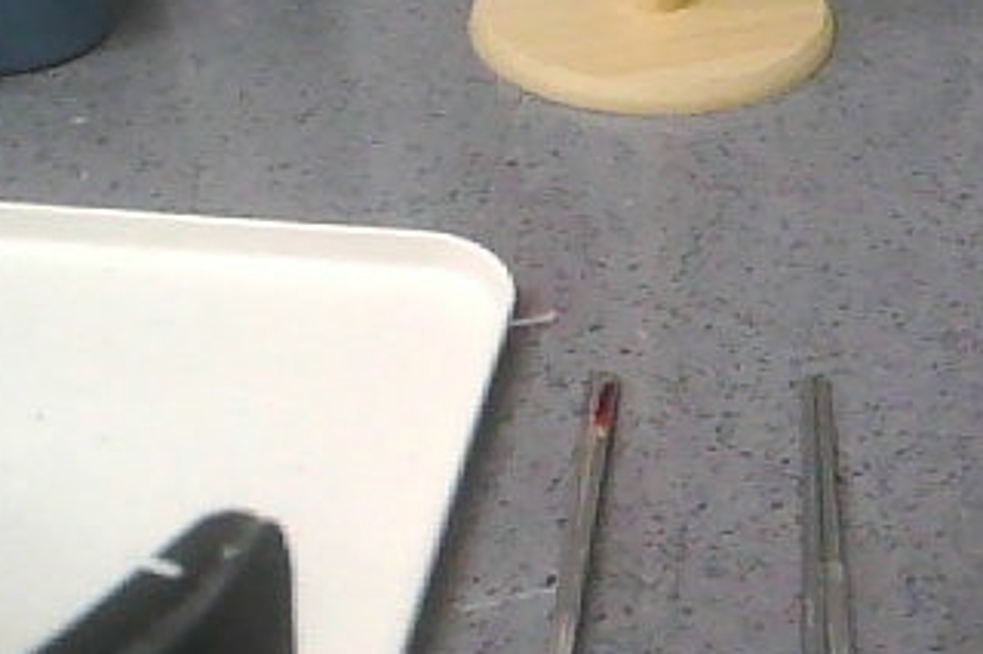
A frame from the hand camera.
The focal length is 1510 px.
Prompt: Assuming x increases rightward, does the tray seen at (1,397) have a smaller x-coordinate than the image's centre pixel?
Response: yes

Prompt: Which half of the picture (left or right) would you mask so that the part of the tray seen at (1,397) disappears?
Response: left

